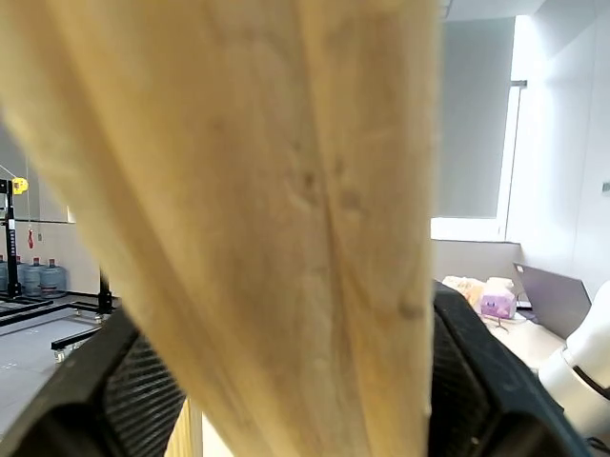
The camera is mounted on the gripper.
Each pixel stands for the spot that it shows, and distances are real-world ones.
pixel (166, 382) to pixel (306, 437) straight line: 0.04 metres
pixel (166, 356) range from camera: 0.06 metres
depth reading for pixel (306, 437): 0.07 metres
direct distance pixel (78, 360)–pixel (274, 420): 0.05 metres
camera depth of pixel (274, 435): 0.07 metres
pixel (166, 382) camera depth: 0.08 metres
